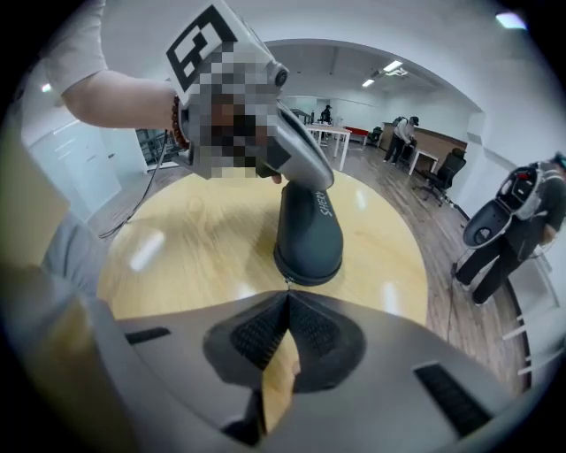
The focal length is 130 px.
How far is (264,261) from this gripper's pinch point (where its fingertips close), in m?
0.055

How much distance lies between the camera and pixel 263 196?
26.2 cm

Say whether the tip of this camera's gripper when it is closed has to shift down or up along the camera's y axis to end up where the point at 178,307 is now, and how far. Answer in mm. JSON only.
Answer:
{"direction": "down", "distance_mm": 39}

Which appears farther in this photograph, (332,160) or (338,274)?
(332,160)

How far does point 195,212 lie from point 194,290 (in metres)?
0.151

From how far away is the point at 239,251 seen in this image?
0.544 feet

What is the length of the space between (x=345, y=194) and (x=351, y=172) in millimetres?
2630

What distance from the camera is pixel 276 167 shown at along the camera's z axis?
11.3 centimetres

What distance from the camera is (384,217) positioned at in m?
0.226

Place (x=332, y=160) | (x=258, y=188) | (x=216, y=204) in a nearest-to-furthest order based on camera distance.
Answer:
(x=216, y=204) → (x=258, y=188) → (x=332, y=160)

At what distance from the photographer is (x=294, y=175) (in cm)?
12.0

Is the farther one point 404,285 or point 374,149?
point 374,149

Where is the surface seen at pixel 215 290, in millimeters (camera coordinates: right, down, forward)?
(-78, 74, 128)

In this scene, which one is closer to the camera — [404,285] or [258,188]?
[404,285]

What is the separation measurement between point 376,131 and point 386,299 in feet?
26.975

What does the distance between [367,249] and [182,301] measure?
0.802ft

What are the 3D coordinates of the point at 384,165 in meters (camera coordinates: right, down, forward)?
(2.849, -1.703, 3.225)

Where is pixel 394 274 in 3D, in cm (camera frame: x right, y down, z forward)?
(14.3, 6.8, 14.3)

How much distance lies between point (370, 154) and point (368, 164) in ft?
5.697

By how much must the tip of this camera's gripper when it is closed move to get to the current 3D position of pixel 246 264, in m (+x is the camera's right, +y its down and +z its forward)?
(-0.041, -0.004, 0.047)

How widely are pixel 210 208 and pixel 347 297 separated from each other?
25.8 cm

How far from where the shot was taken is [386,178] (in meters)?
2.397

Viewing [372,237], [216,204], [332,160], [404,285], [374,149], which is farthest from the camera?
[374,149]

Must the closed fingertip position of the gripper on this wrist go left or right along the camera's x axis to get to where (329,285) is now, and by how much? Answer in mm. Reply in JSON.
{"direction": "right", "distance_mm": 56}

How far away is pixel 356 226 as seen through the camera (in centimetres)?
21.0

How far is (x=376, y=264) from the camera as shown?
156 mm

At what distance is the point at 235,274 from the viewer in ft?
0.469
